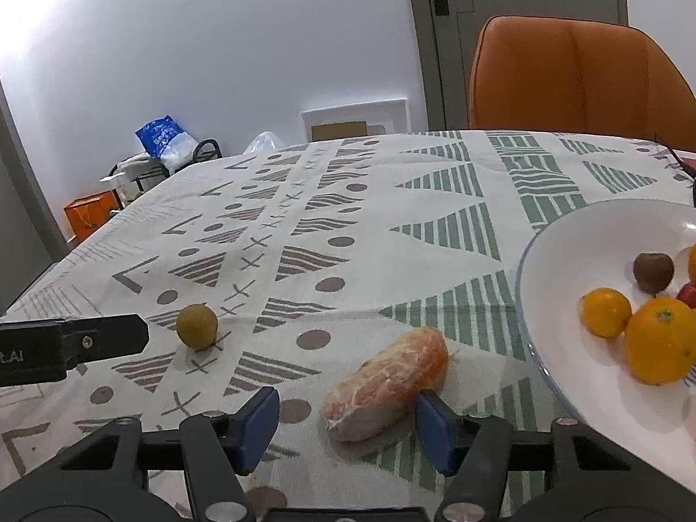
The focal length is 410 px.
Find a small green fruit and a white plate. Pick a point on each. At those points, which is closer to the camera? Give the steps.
Small green fruit: at (197, 321), depth ≈ 22.0 cm
White plate: at (586, 250), depth ≈ 19.4 cm
Compare the depths: 19.4 < 22.0
Closer to the camera: white plate
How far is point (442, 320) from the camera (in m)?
0.209
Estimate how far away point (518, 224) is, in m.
0.268
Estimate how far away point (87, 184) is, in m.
2.137
